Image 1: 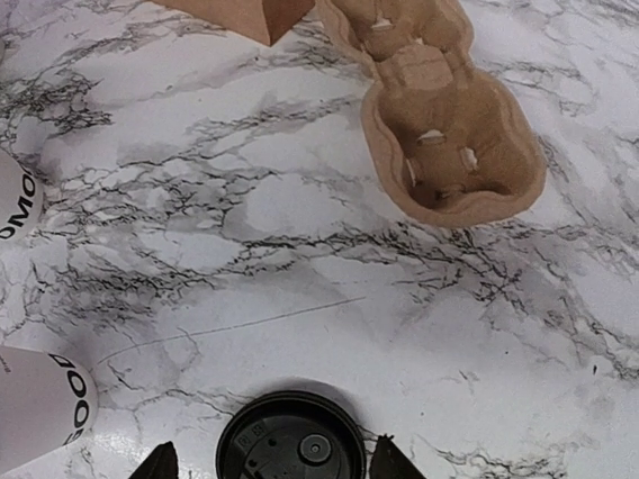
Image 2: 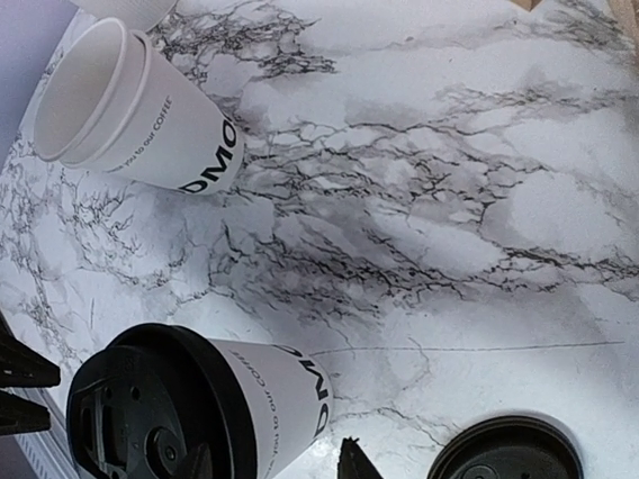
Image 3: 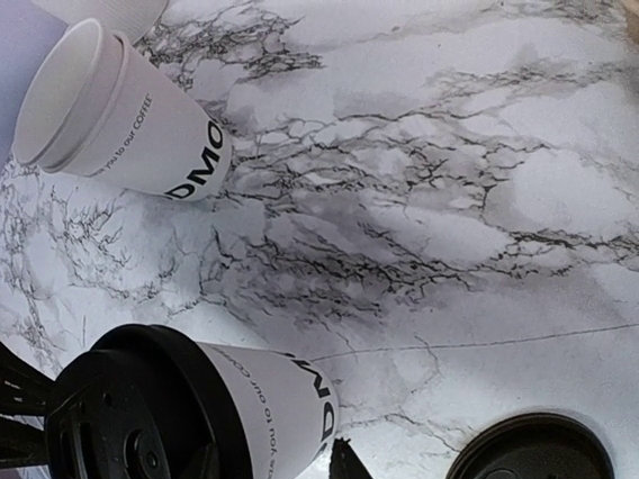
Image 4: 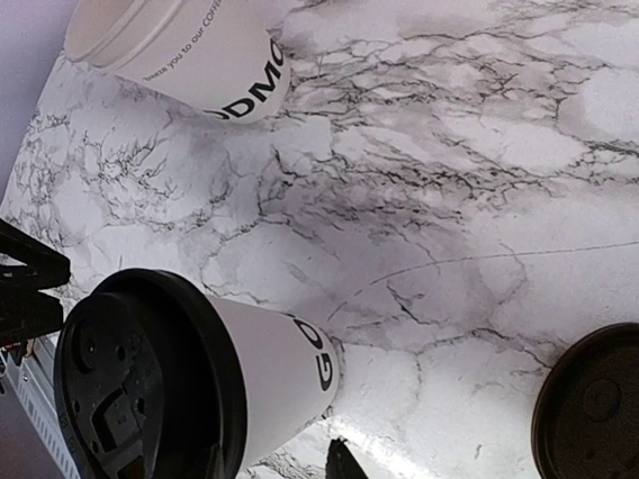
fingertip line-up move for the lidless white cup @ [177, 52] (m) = 0.046 left, then 0.109 up
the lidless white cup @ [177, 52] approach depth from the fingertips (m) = 0.134
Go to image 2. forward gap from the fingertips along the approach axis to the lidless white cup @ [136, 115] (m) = 0.131
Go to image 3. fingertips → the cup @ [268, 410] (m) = 0.024
